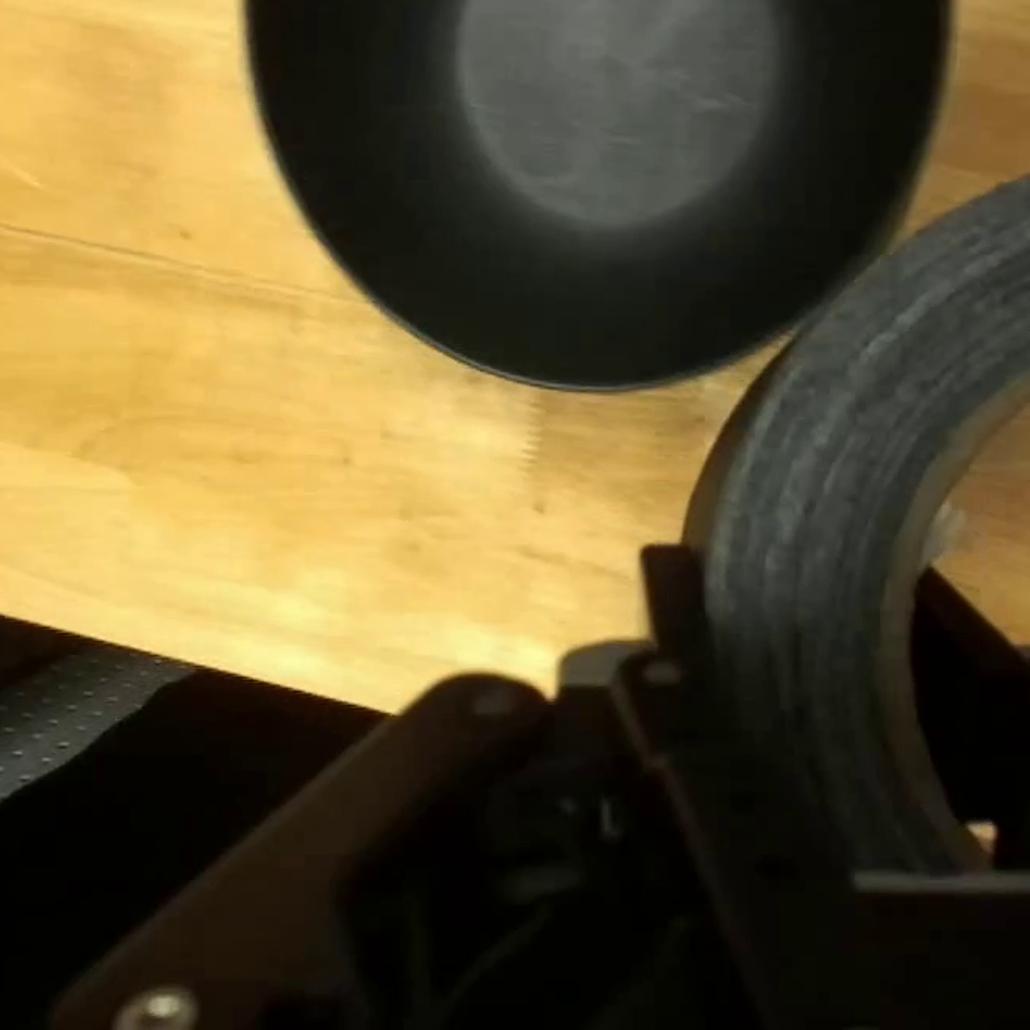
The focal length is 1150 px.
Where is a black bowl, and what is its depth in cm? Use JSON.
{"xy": [597, 94], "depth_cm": 33.7}
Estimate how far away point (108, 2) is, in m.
0.358
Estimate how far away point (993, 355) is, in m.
0.140
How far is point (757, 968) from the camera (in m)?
0.077
